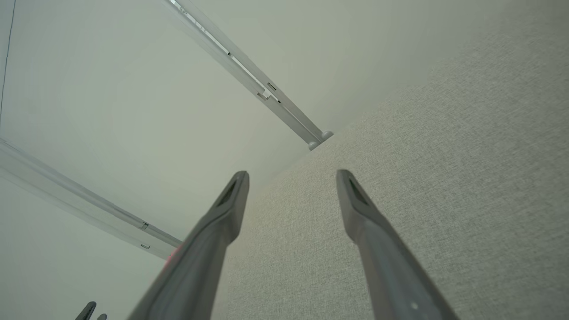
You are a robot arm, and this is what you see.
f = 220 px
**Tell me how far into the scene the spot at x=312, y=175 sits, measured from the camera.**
40.3 cm

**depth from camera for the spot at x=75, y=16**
65.2 cm

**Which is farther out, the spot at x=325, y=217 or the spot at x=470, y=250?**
The spot at x=325, y=217

